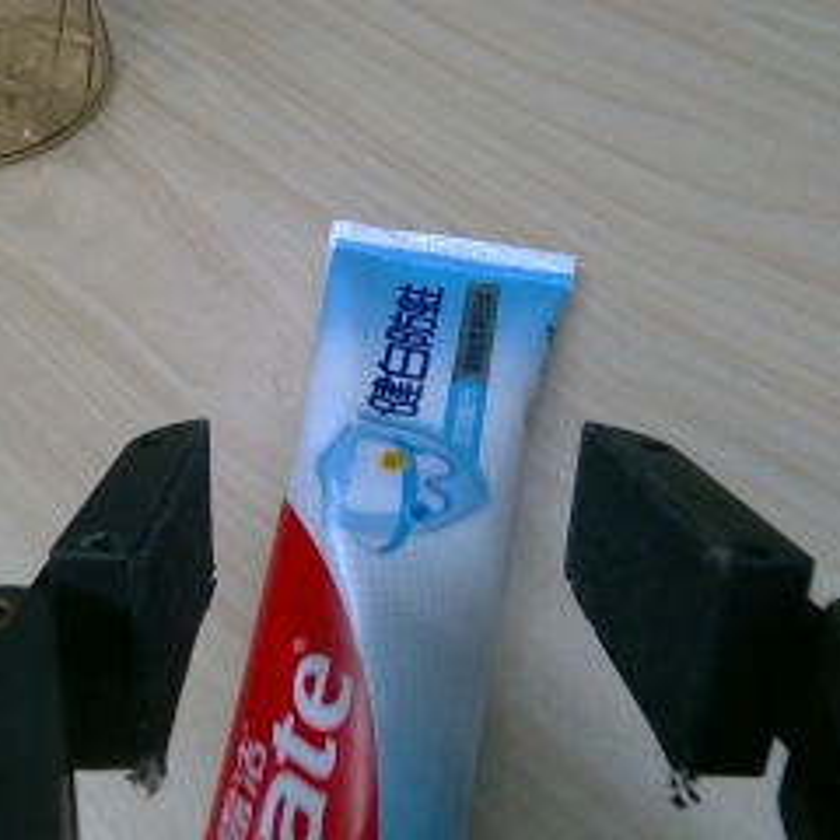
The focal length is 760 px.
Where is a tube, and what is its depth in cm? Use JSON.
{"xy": [358, 726], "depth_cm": 12.0}
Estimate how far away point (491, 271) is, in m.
0.183
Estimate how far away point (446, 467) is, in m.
0.145
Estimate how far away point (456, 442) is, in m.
0.149
